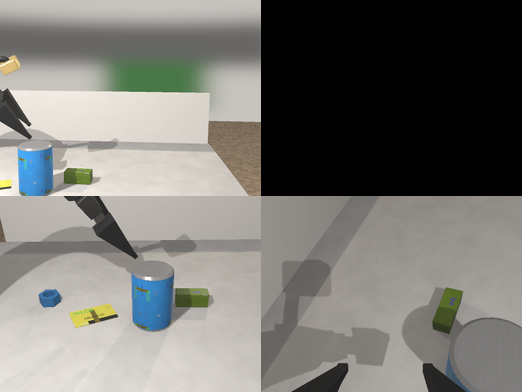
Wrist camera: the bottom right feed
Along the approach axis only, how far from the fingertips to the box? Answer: 117 millimetres.
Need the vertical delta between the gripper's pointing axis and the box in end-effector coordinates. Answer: Up: 34 millimetres.
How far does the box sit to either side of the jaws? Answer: Right: 86 millimetres.
